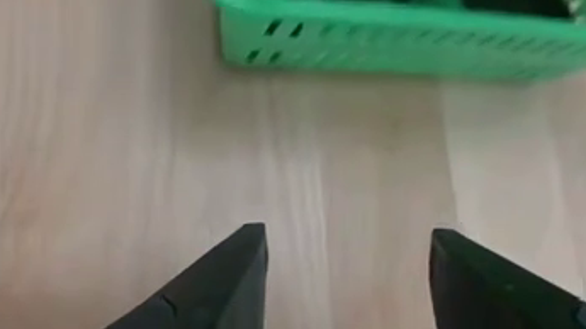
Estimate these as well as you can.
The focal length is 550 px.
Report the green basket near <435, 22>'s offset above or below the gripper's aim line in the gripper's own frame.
up by 38 mm

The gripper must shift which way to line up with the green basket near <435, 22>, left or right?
right

